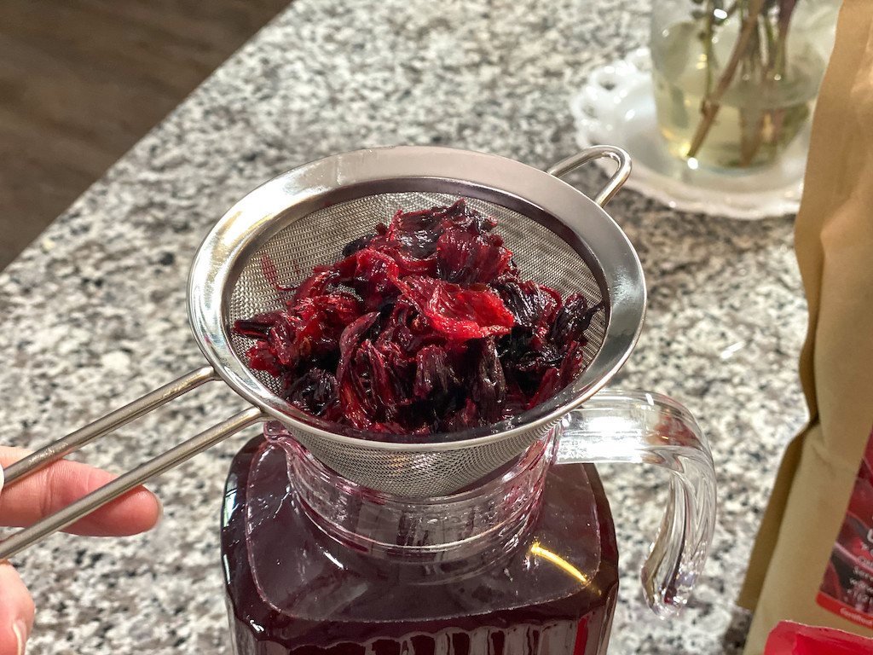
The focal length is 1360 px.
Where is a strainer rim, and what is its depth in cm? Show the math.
Location: (397, 170)
Edges: (191, 271), (642, 282)
Size in the image = √((642 - 191)² + (282 - 271)²) = 451 px
Actual size ≈ 15.1 cm
Depth = focal length · actual size / size in the image = 1360 · 15.1 / 451 = 45.5 cm
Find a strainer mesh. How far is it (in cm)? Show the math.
Location: (328, 250)
Edges: (252, 255), (551, 426)
Size in the image = √((551 - 252)² + (426 - 255)²) = 344 px
Actual size ≈ 11.9 cm
Depth = focal length · actual size / size in the image = 1360 · 11.9 / 344 = 47.0 cm
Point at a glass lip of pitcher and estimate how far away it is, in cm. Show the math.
Location: (435, 515)
Edges: (301, 502), (534, 510)
Size in the image = √((534 - 301)² + (510 - 502)²) = 233 px
Actual size ≈ 7.9 cm
Depth = focal length · actual size / size in the image = 1360 · 7.9 / 233 = 46.1 cm
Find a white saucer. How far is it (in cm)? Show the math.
Location: (664, 172)
Edges: (577, 95), (795, 212)
Size in the image = √((795 - 577)² + (212 - 95)²) = 247 px
Actual size ≈ 13.8 cm
Depth = focal length · actual size / size in the image = 1360 · 13.8 / 247 = 76.0 cm
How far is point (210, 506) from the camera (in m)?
0.591
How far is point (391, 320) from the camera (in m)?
0.430
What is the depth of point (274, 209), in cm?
47.1
